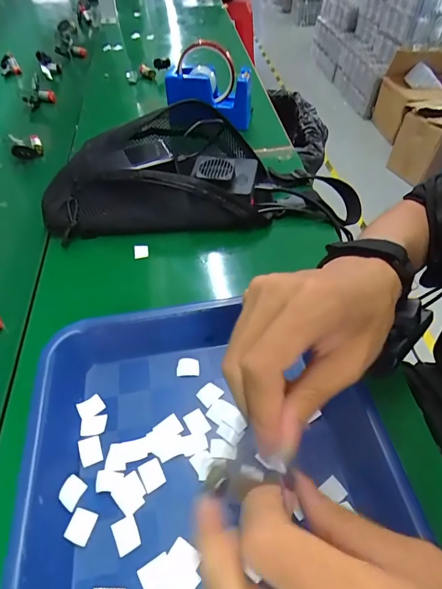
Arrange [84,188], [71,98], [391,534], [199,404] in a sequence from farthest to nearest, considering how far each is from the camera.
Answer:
[71,98] > [84,188] > [199,404] > [391,534]

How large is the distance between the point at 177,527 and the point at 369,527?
14.6cm

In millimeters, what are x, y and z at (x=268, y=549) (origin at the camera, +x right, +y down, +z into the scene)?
(15, 80, 115)

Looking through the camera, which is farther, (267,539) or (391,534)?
(391,534)

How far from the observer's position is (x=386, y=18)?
2.145 metres

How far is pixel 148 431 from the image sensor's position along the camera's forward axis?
0.963ft

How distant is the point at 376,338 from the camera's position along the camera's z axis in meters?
0.199

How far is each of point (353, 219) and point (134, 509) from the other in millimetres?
432

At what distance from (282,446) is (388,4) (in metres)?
2.716

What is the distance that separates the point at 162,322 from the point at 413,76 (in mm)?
2261

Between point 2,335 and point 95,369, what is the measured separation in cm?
12.0

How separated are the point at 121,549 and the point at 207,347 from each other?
0.163 m

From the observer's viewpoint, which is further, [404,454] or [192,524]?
[404,454]

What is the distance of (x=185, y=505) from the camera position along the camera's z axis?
260 millimetres

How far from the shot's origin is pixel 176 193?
0.422 metres

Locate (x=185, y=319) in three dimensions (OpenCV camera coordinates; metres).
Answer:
(-0.032, 0.022, 0.334)

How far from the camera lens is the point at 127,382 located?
0.325 meters

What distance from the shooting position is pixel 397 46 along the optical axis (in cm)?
207.8

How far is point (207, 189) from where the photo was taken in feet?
1.376

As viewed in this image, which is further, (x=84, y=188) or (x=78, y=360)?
(x=84, y=188)

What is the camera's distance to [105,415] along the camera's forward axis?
12.00 inches

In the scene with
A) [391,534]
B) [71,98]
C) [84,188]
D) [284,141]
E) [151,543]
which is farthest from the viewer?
[71,98]

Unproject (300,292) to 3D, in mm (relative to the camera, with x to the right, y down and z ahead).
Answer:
(37, -1, 174)
